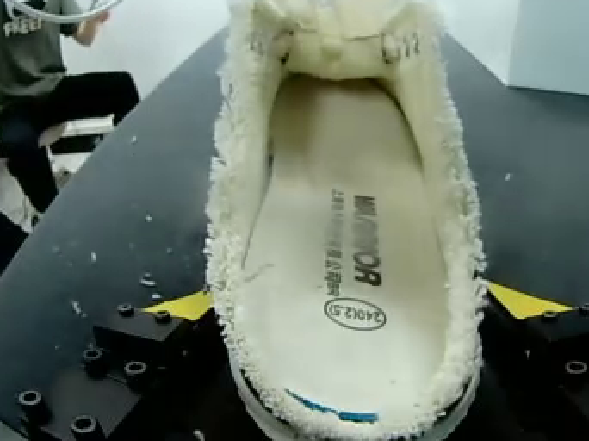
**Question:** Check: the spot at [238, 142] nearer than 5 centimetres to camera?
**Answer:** No

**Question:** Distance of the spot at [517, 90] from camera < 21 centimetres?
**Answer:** No

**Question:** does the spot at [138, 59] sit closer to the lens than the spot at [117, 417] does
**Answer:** No

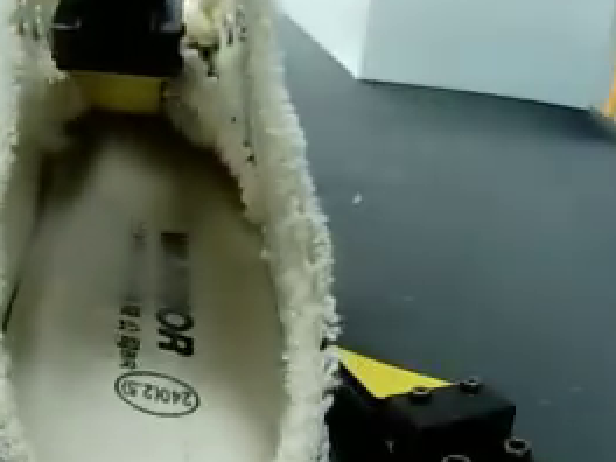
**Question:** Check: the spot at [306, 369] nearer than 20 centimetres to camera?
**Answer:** Yes

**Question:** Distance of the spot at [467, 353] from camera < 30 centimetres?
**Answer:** Yes

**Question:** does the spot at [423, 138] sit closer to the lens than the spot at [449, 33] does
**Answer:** Yes

